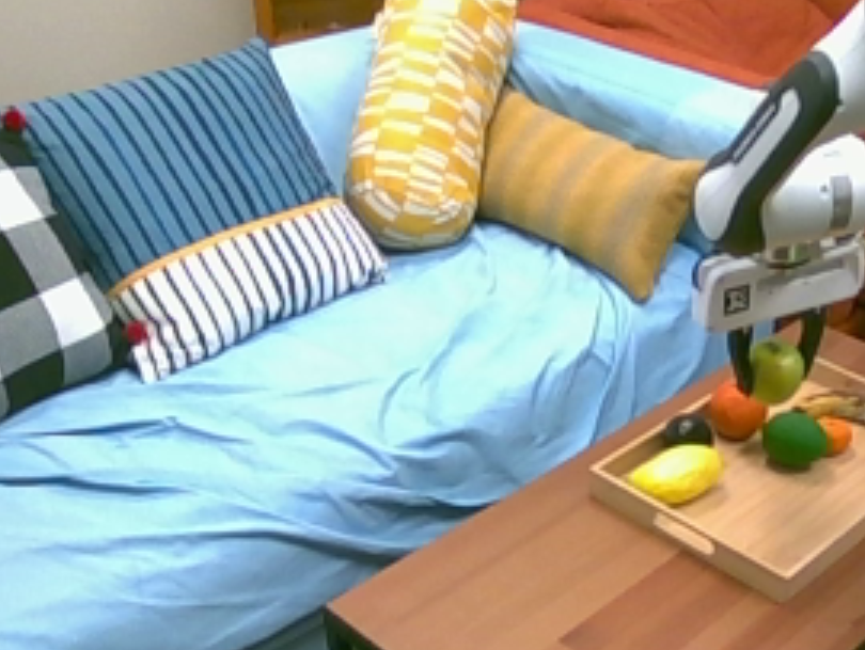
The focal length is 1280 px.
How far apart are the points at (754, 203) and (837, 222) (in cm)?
10.6
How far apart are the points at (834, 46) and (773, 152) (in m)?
0.104
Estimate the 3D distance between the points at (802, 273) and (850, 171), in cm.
19.5
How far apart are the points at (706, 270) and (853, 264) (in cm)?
17.5
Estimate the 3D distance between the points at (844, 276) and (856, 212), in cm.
19.4
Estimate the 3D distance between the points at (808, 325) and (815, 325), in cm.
0.7
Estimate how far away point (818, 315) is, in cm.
140.9
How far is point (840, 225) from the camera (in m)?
1.203
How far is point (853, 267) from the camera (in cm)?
138.4
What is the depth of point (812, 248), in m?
1.317
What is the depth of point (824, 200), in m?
1.178
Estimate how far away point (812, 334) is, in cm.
142.0
